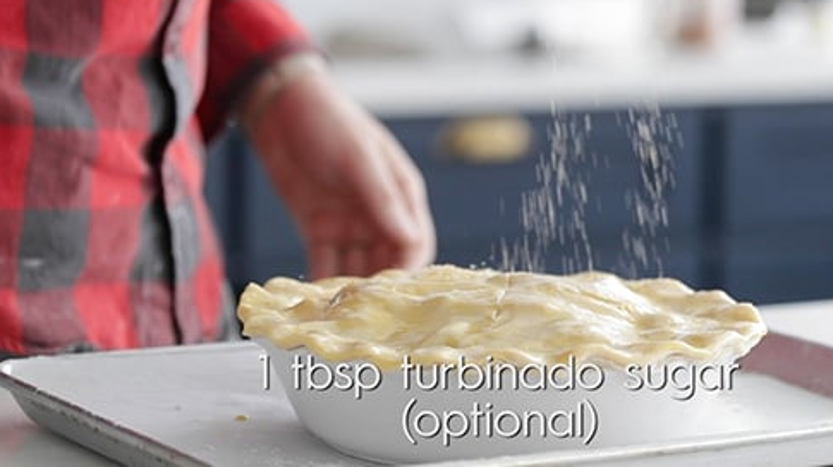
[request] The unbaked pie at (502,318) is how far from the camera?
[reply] That's 150.7 centimeters.
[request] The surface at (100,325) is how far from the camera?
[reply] That's 188.3 centimeters.
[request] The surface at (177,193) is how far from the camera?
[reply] That's 193.8 centimeters.
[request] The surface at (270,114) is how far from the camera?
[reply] That's 207.0 centimeters.
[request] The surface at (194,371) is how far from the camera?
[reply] That's 163.5 centimeters.
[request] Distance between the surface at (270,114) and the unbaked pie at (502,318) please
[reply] roughly 59.4 centimeters
